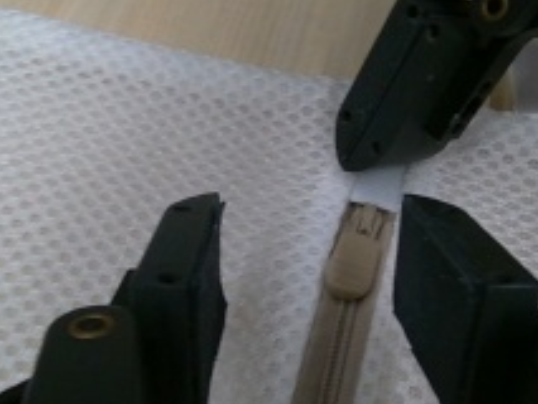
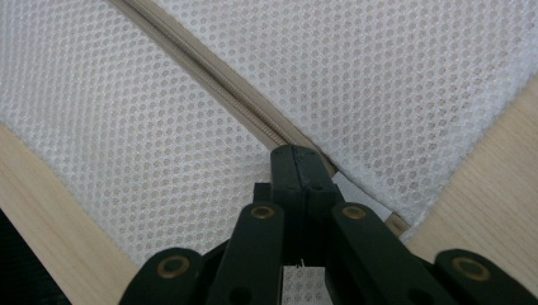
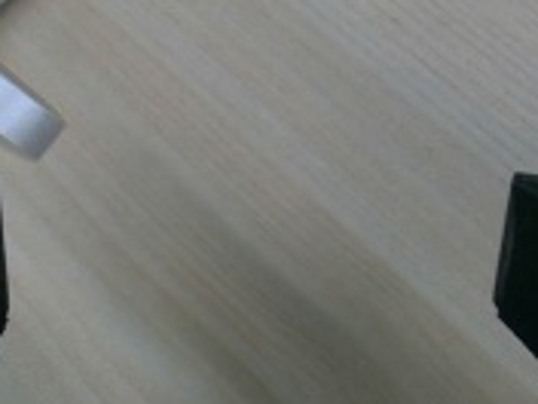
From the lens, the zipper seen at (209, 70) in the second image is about 11.9 cm away.
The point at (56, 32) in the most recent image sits 14.3 cm from the camera.
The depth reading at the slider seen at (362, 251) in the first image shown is 12.9 cm.
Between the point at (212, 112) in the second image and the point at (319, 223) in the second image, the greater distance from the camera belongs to the point at (212, 112) in the second image.
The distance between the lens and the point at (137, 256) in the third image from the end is 12.7 cm.
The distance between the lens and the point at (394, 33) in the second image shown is 11.0 cm.
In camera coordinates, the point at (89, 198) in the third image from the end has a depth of 13.4 cm.
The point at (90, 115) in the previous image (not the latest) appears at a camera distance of 12.1 cm.
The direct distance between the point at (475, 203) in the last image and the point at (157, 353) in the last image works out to 7.2 cm.
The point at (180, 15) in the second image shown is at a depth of 12.0 cm.
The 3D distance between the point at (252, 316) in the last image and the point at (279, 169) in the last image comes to 3.1 cm.
